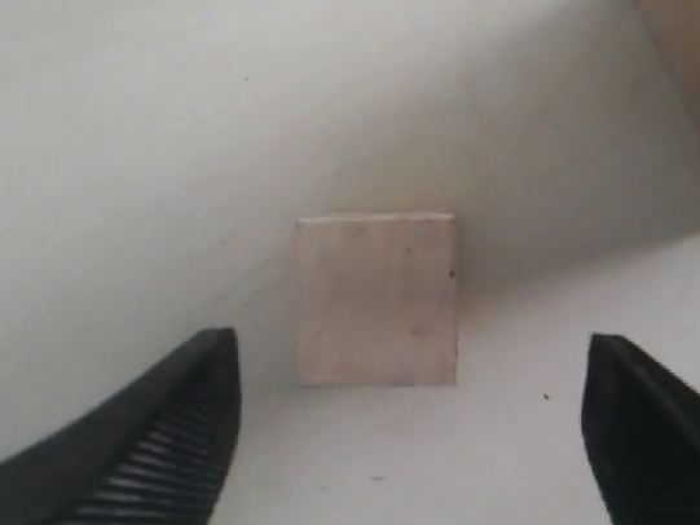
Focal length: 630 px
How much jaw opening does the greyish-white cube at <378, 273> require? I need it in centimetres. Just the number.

3.7

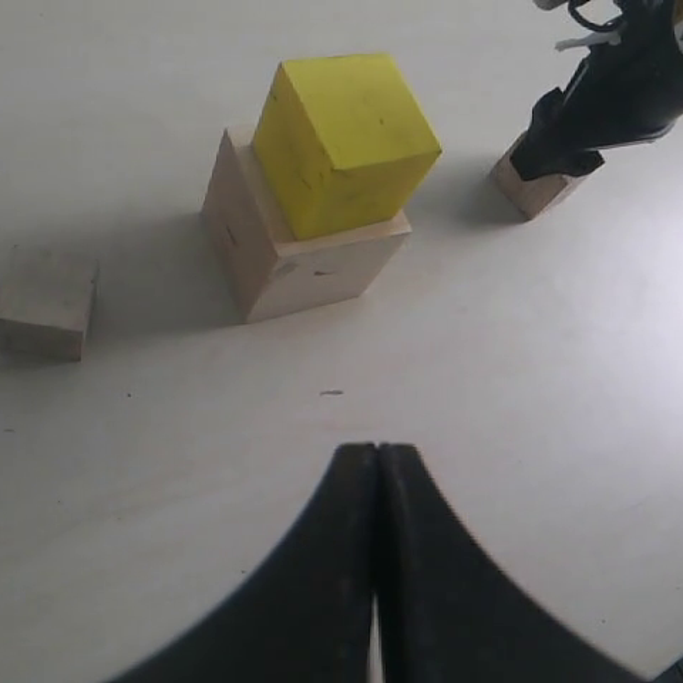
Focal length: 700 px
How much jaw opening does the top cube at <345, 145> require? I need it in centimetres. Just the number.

8.2

